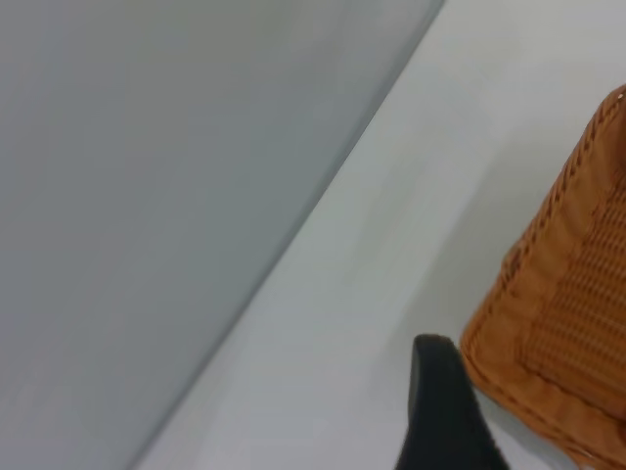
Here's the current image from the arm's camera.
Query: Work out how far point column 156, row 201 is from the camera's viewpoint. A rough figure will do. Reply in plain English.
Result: 0.55 meters from the camera.
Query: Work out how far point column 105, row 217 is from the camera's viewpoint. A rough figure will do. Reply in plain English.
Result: 0.52 meters from the camera.
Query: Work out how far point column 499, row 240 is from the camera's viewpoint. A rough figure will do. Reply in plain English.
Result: 0.60 meters from the camera.
